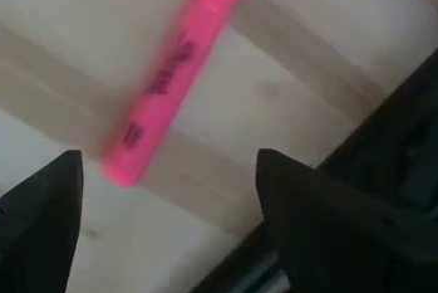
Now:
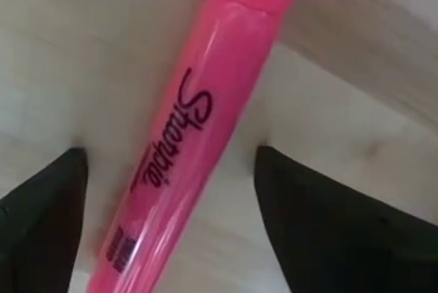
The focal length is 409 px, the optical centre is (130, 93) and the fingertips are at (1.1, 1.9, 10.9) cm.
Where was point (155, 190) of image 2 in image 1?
[157, 97]
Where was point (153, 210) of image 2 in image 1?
[154, 109]
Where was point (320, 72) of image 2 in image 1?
[245, 42]
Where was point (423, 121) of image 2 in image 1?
[297, 74]
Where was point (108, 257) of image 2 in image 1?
[124, 142]
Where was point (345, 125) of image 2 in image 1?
[256, 74]
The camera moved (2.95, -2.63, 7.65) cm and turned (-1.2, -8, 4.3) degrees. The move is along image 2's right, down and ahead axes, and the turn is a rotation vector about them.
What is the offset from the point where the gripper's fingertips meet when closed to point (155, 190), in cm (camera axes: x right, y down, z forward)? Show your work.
Same point in image 1: (157, 97)
Lens distortion: small
Without the rotation = (157, 97) rotated by (1.2, 8, -4.3) degrees = (215, 84)
Parallax in y = 84 - 190 = -106 px
Pixels from centre = 84 - 93 = -9 px
Depth = (focal length * move down - pixels from centre * move ahead) / parallax = (409 * (-2.63) - (-9) * 7.65) / (-106) = (-1075.67 - (-68.85)) / (-106) = -1006.82 / (-106) = 9.5 cm
Right of the camera = (x - centre x) * depth / focal length = (155 - 130) * 9.5 / 409 = 0.6 cm
Down from the camera = (y - centre y) * depth / focal length = (190 - 93) * 9.5 / 409 = 2.3 cm
From the fingertips = (right, down, depth) - fingertips = (0.6, 2.3, 9.5) - (1.1, 1.9, 10.9) = (-0.5, 0.4, -1.4) cm
If I closed now, would that point be between the fingertips? yes
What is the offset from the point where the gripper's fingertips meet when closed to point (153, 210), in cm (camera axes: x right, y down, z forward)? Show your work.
Same point in image 1: (154, 109)
Lens distortion: small
Without the rotation = (154, 109) rotated by (1.2, 8, -4.3) degrees = (213, 97)
Parallax in y = 97 - 210 = -113 px
Pixels from centre = 97 - 93 = 4 px
Depth = (focal length * move down - pixels from centre * move ahead) / parallax = (409 * (-2.63) - 4 * 7.65) / (-113) = (-1075.67 - 30.6) / (-113) = -1106.27 / (-113) = 9.8 cm
Right of the camera = (x - centre x) * depth / focal length = (153 - 130) * 9.8 / 409 = 0.6 cm
Down from the camera = (y - centre y) * depth / focal length = (210 - 93) * 9.8 / 409 = 2.8 cm
From the fingertips = (right, down, depth) - fingertips = (0.6, 2.8, 9.8) - (1.1, 1.9, 10.9) = (-0.5, 0.9, -1.1) cm
If I closed now, would that point be between the fingertips? yes
